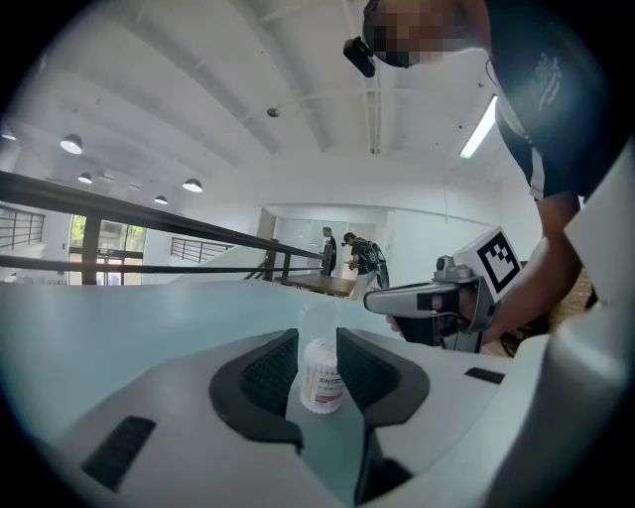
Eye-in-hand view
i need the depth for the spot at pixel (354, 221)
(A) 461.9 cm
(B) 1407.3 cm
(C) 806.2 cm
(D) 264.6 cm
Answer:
A
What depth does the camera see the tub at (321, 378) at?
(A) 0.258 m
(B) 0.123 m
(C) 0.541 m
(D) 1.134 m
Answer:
B
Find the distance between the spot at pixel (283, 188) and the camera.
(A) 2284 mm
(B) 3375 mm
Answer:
B
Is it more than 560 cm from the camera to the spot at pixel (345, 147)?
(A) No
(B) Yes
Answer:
A
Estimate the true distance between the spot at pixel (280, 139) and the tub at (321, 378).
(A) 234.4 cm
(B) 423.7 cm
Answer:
B
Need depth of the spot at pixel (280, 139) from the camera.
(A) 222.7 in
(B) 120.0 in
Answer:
B
